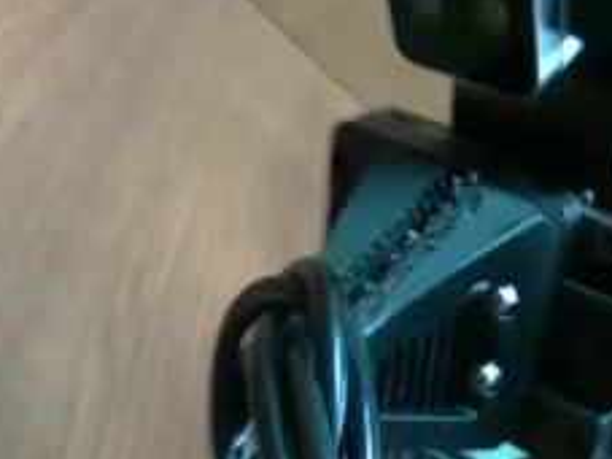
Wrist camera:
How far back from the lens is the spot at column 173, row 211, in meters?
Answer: That's 0.577 m.
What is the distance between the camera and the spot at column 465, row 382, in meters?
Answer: It's about 0.199 m away.
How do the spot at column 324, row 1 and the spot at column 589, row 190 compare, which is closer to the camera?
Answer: Should be the spot at column 589, row 190.
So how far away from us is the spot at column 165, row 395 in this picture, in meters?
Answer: Depth: 0.476 m.
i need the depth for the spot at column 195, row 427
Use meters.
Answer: The depth is 0.478 m.
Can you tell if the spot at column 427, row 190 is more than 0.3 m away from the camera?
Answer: No.
